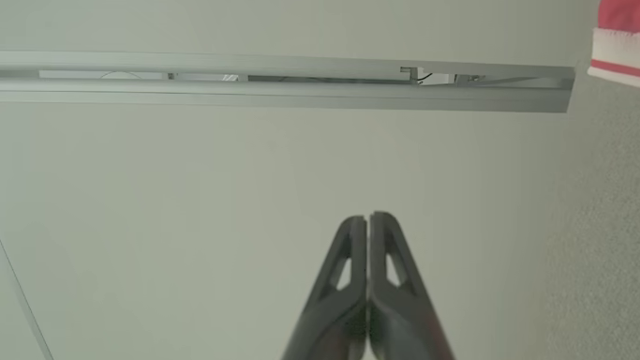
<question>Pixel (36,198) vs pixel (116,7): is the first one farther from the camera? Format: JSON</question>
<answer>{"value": true}</answer>
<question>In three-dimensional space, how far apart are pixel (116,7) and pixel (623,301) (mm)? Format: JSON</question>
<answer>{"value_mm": 733}</answer>
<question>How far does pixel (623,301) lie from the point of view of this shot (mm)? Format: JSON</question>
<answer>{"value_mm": 265}</answer>
